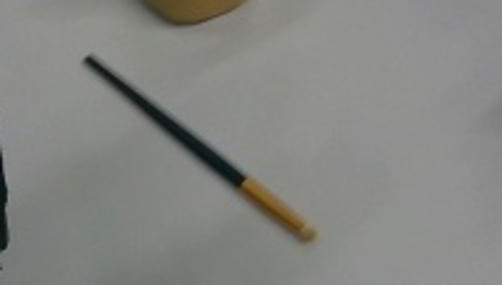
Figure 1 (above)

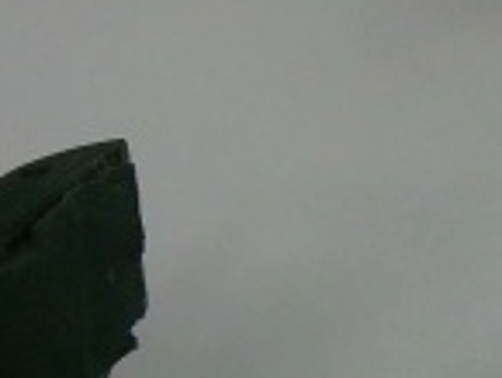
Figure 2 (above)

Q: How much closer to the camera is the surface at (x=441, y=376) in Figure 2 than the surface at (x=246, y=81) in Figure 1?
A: 13.9 centimetres
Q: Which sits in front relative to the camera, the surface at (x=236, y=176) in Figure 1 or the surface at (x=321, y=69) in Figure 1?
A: The surface at (x=236, y=176) in Figure 1
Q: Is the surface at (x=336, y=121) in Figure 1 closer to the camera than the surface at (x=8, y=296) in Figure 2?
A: No
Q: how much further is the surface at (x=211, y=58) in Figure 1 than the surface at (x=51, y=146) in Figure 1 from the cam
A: 5.3 centimetres
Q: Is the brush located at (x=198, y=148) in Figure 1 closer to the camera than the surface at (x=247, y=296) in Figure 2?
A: No
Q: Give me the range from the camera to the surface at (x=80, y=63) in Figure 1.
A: 28.5 centimetres
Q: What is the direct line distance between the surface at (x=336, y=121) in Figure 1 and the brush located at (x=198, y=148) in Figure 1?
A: 8.3 centimetres
